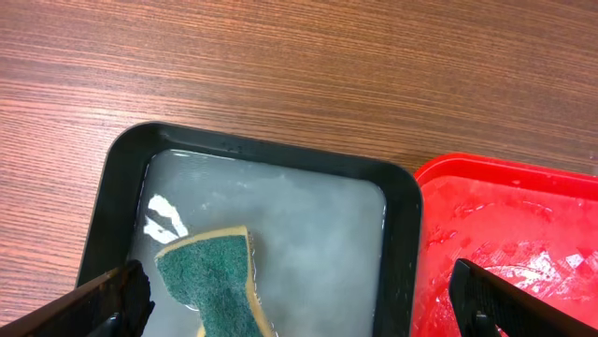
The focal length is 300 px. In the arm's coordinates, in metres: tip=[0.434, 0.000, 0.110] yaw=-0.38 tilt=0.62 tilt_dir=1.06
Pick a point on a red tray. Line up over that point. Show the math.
Red tray: pixel (511, 211)
Spot straight below the gripper: (282, 244)
Error right in the image ≈ 0.176 m
Error up in the image ≈ 0.024 m
Image right, in the arm's axes = (cos(yaw), sin(yaw)) = (cos(-0.38), sin(-0.38)) = (0.929, -0.371)
Image up, in the arm's axes = (-sin(yaw), cos(yaw)) = (0.371, 0.929)
Move = error right × image right + error up × image up = 0.176 × (0.929, -0.371) + 0.024 × (0.371, 0.929) = (0.172, -0.043) m
Target = tip + move = (0.434, 0.000) + (0.172, -0.043) = (0.606, -0.043) m
Distance to move = √(0.172² + (-0.043)²) = 0.177 m
Lined up before moving (within 0.02 m)? 0.177 ≥ 0.02, so no
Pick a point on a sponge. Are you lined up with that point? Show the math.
Sponge: pixel (204, 265)
Spot straight below the gripper: (282, 244)
Error right in the image ≈ -0.047 m
Error up in the image ≈ -0.010 m
Image right, in the arm's axes = (cos(yaw), sin(yaw)) = (cos(-0.38), sin(-0.38)) = (0.929, -0.371)
Image up, in the arm's axes = (-sin(yaw), cos(yaw)) = (0.371, 0.929)
Move = error right × image right + error up × image up = -0.047 × (0.929, -0.371) + (-0.010) × (0.371, 0.929) = (-0.047, 0.008) m
Target = tip + move = (0.434, 0.000) + (-0.047, 0.008) = (0.387, 0.008) m
Distance to move = √((-0.047)² + 0.008²) = 0.048 m
Lined up (within 0.02 m)? 0.048 ≥ 0.02, so no
